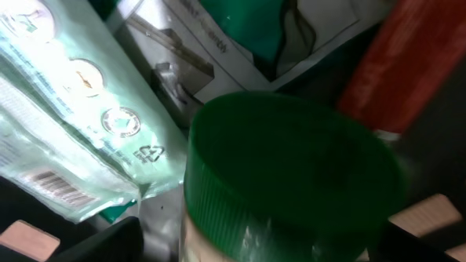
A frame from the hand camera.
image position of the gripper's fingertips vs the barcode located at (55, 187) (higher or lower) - lower
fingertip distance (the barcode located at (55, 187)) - 87 millimeters
